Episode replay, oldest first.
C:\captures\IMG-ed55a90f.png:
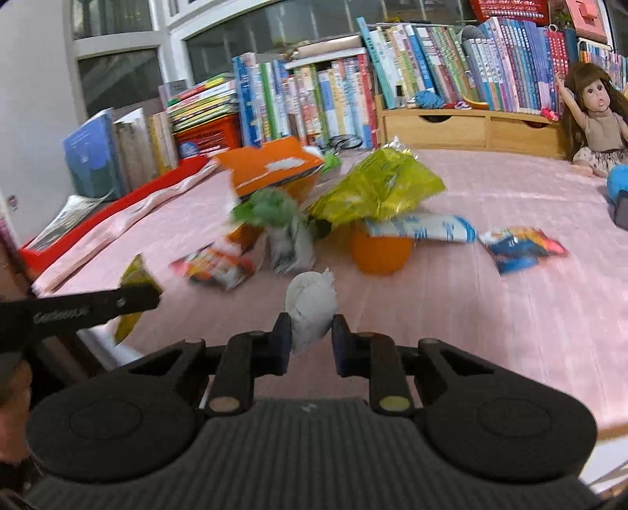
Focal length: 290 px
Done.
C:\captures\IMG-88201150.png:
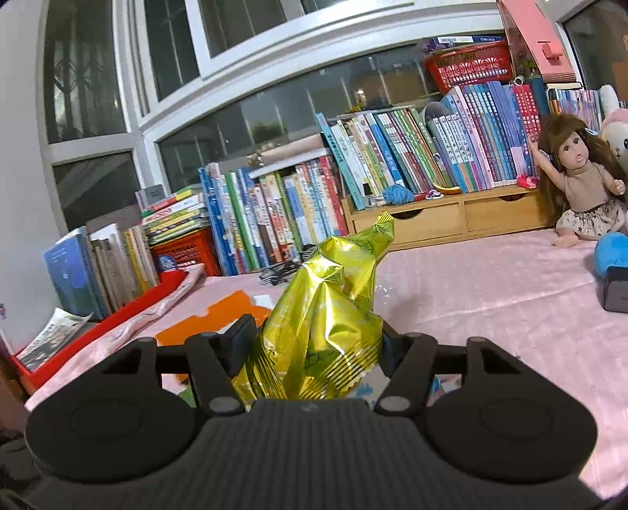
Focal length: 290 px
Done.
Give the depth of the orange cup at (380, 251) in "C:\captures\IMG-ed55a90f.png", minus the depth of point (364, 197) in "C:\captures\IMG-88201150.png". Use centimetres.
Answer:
-43.1 centimetres
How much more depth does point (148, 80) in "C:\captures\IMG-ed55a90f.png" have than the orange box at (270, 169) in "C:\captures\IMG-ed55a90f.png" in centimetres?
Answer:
56.2 centimetres
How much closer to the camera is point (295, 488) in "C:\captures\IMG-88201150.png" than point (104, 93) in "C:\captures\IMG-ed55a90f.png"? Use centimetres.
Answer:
64.4 centimetres
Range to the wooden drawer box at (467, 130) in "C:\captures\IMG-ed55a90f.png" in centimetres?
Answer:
54.2 centimetres
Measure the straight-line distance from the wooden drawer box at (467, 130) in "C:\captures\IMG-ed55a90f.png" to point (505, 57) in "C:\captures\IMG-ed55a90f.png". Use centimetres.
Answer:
21.5 centimetres
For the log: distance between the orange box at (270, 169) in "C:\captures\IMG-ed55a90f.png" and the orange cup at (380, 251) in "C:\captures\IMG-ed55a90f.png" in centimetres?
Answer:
12.9 centimetres
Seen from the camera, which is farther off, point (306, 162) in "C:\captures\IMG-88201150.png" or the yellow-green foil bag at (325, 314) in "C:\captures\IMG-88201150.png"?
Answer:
Point (306, 162) in "C:\captures\IMG-88201150.png"
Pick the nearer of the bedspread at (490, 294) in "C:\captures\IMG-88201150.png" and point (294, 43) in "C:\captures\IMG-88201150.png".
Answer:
The bedspread at (490, 294) in "C:\captures\IMG-88201150.png"
